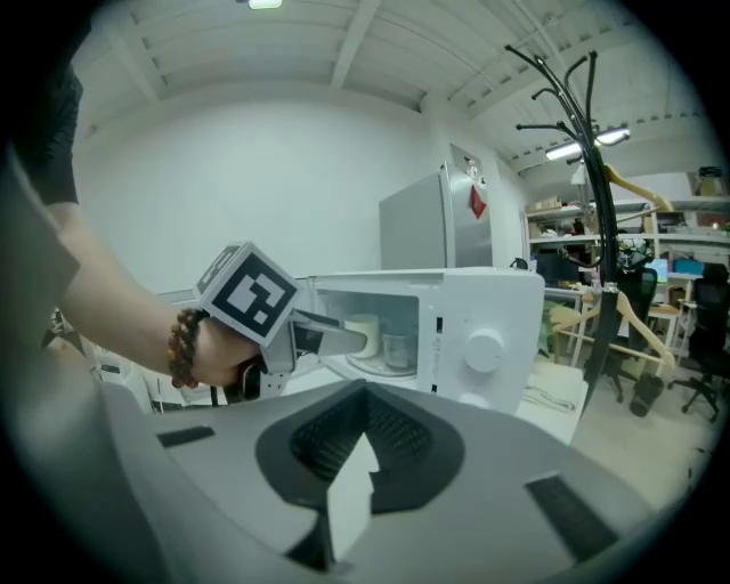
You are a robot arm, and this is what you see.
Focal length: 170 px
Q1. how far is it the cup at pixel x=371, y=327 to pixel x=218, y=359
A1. 0.309 m.

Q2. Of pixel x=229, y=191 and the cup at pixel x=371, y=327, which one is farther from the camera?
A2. Pixel x=229, y=191.

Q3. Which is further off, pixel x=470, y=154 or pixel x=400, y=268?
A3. Pixel x=470, y=154.

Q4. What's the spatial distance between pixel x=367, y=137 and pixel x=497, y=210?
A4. 1.517 m.

